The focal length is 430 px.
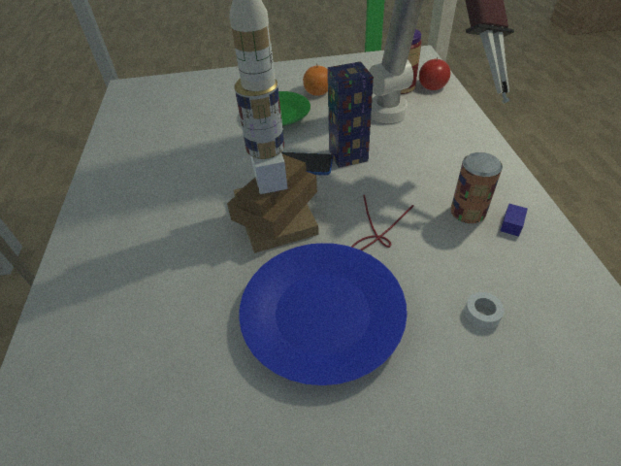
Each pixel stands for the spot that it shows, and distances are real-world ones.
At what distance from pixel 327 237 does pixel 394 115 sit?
0.407 m

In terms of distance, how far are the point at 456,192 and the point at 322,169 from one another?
0.288m

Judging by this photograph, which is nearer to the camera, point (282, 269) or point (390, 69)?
point (282, 269)

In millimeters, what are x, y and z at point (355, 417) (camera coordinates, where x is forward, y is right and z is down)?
(582, 61, 248)

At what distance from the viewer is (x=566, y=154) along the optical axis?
6.332 ft

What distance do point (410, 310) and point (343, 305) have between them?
107 mm

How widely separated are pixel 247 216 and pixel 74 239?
35.4 centimetres

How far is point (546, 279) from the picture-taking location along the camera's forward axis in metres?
0.722

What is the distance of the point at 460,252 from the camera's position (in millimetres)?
770

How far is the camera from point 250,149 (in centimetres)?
71.3

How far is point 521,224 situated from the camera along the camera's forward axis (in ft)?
2.541

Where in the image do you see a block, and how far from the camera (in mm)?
(513, 219), 784 mm

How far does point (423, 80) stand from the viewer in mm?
1131

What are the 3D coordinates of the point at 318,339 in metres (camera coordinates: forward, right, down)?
(0.661, 0.013, 0.162)

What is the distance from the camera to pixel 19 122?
2.345m

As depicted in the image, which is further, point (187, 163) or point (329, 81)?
point (187, 163)

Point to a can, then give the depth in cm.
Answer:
(475, 186), 75.0 cm

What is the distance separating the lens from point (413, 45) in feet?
3.488

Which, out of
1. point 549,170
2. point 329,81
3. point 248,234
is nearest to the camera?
point 248,234
